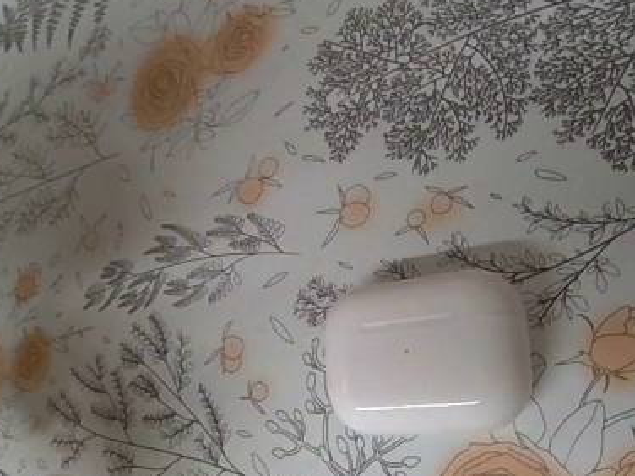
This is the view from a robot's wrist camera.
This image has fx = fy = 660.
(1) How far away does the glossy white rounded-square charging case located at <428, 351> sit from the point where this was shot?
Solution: Close to 18.0 centimeters.
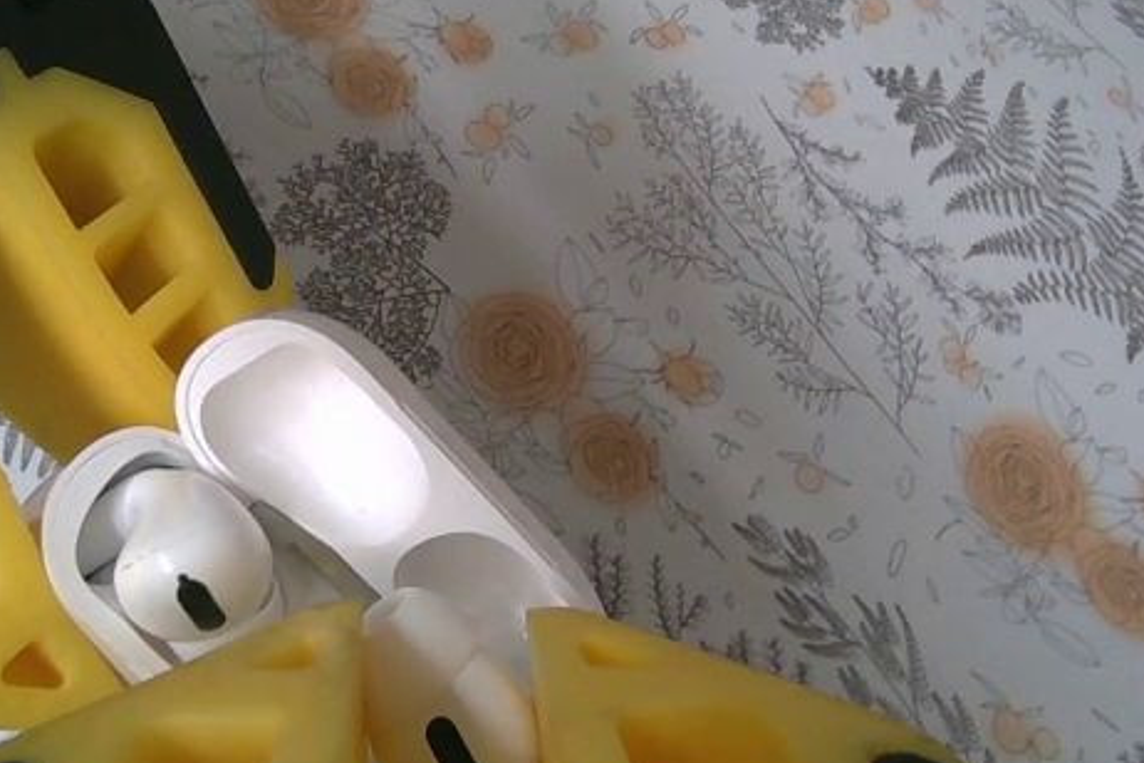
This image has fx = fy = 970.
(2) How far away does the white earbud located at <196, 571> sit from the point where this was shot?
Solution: Close to 9.0 centimeters.
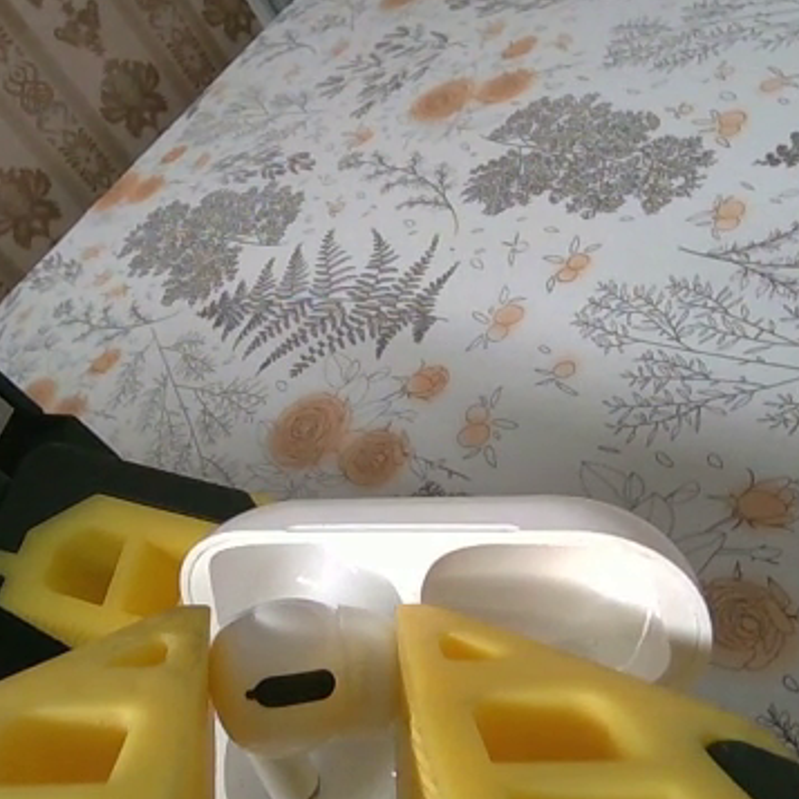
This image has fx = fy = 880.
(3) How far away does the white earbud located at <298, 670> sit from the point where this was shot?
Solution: Close to 8.4 centimeters.
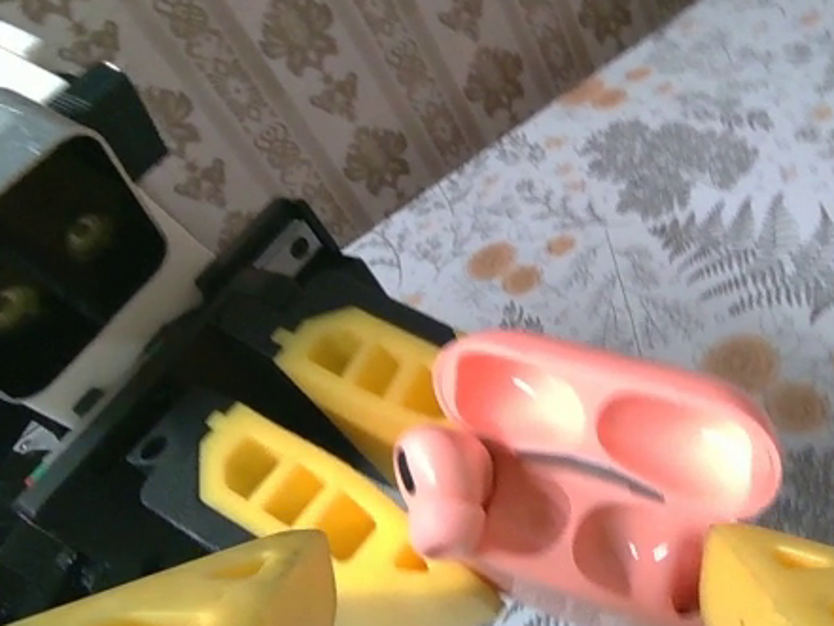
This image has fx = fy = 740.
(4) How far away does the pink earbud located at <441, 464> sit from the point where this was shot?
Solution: Close to 12.1 centimeters.
